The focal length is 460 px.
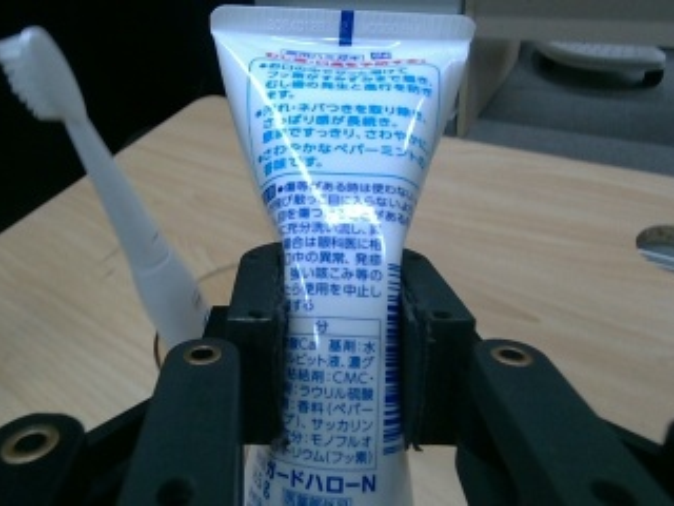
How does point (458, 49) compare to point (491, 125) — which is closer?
point (458, 49)

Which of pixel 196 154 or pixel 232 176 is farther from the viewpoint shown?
pixel 196 154

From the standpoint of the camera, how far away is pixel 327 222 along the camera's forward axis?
87mm

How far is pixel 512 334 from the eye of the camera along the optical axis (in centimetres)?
30.1

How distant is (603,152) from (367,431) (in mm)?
1508

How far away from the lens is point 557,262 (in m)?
0.340

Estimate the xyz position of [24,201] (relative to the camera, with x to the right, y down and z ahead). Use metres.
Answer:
(-0.498, -0.082, 0.681)

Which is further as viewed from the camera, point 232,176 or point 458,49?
point 232,176

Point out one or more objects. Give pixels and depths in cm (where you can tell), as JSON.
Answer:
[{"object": "tube", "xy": [335, 211], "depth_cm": 8.7}, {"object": "toothbrush", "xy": [100, 178]}]

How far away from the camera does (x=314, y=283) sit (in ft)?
0.279

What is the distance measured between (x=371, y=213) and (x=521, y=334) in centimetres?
24.5

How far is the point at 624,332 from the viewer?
29.4 cm

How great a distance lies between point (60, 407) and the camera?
29.2 cm

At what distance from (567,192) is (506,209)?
5.3 centimetres

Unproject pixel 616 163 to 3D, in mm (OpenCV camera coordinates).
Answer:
(756, -244, 1322)

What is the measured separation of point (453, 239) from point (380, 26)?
0.287 metres

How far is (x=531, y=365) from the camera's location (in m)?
0.071

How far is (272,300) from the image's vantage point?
0.078m
